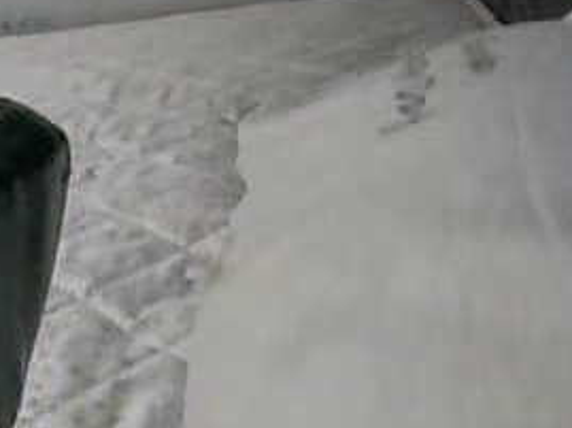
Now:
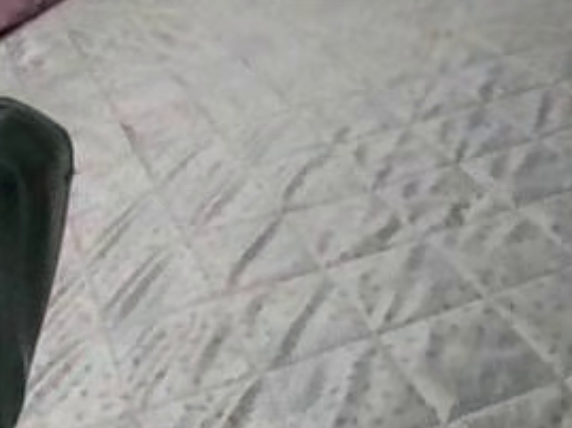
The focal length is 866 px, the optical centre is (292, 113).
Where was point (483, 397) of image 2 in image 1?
[116, 273]
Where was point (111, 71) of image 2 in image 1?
out of view
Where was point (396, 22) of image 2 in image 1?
[31, 65]
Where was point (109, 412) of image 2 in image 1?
out of view
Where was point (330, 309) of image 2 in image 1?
out of view
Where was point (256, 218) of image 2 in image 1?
out of view
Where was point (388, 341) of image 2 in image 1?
hidden
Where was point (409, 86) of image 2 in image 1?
[44, 102]
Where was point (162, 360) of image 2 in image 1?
out of view
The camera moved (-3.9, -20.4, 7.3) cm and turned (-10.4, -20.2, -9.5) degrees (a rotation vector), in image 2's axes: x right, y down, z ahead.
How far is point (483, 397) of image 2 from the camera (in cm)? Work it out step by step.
Match in image 1: (116, 273)
Lens distortion: small
With the camera's turn undone = (116, 273) rotated by (10.4, 20.2, 9.5) degrees = (414, 107)
Parallax in y = 107 - 397 = -290 px
Pixels from centre = 107 - 113 = -6 px
Depth = (focal length × move down - pixels from centre × move ahead) / parallax = (866 × (-20.4) - (-6) × 7.3) / (-290) = (-17666.4 - (-43.8)) / (-290) = -17622.6 / (-290) = 60.8 cm
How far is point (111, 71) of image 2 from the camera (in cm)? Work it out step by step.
Match in image 1: out of view, so can't triangulate
Estimated depth ≈ 118.8 cm
